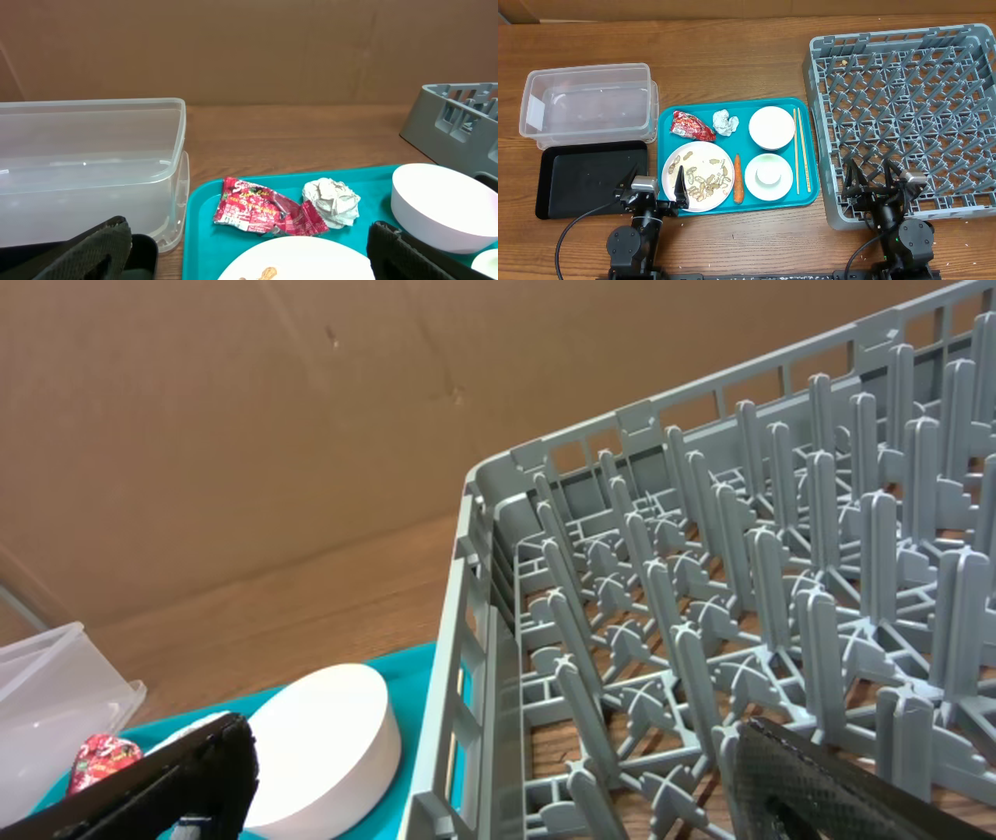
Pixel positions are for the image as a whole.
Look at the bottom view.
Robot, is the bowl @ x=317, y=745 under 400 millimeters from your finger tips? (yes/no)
yes
